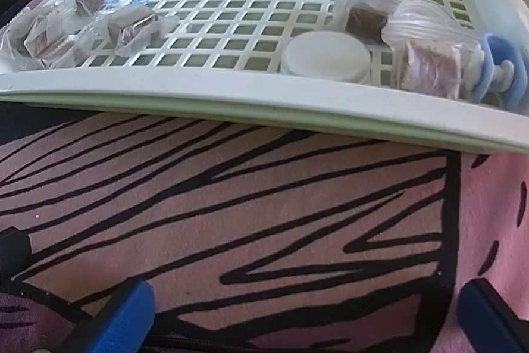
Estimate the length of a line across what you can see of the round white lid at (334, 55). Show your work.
True size ≈ 3.7 cm
Opposite edges: (284, 50), (370, 60)
Size in pixels = √((370 - 284)² + (60 - 50)²) = 87 px
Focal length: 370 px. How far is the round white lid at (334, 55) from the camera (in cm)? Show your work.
Depth = focal length × true size / size in pixels = 370 × 3.7 / 87 = 15.7 cm
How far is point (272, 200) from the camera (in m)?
0.136
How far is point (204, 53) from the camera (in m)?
0.173
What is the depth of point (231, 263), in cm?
12.1
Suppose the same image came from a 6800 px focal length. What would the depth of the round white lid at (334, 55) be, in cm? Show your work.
Depth = focal length × true size / size in pixels = 6800 × 3.7 / 87 = 289.2 cm
